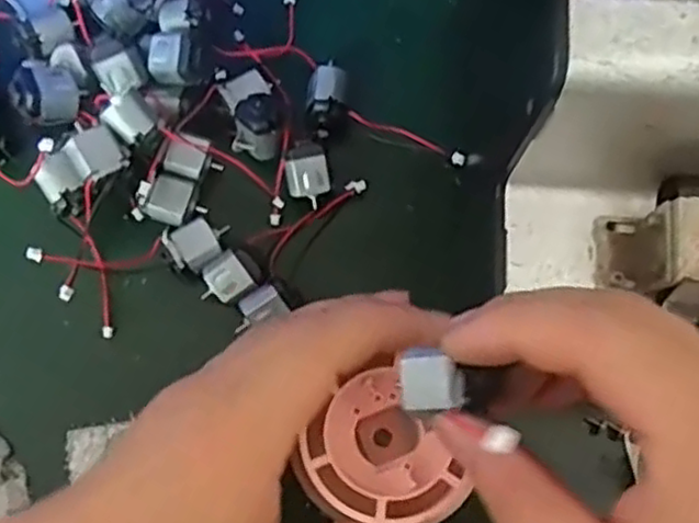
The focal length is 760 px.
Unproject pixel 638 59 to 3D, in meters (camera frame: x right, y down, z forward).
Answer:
(0.069, -0.048, 0.187)

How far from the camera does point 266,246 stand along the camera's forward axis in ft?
1.042

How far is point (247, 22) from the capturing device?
1.138 ft

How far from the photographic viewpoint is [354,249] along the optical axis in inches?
12.79

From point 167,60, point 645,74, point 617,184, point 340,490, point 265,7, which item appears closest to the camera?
point 645,74

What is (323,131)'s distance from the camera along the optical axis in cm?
33.3

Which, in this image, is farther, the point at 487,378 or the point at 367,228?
the point at 367,228

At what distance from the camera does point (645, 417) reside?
0.144 meters

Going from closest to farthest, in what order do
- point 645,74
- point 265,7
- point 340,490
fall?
point 645,74, point 340,490, point 265,7

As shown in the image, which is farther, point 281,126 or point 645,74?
point 281,126

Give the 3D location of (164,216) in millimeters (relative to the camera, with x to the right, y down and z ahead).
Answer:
(-76, -18, 312)

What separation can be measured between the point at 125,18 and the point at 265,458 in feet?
0.688

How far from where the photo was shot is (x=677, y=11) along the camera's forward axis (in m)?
0.191

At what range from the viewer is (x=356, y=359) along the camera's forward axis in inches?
8.18

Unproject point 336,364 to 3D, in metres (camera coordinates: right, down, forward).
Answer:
(-0.004, 0.028, 0.206)

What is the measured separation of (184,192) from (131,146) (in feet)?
0.091

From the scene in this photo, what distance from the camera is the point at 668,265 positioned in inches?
8.74

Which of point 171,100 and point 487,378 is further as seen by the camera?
point 171,100

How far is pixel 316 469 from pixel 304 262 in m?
0.119

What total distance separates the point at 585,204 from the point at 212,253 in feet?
0.474

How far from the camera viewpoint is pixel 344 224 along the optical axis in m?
0.325

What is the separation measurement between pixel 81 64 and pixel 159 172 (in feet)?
0.176
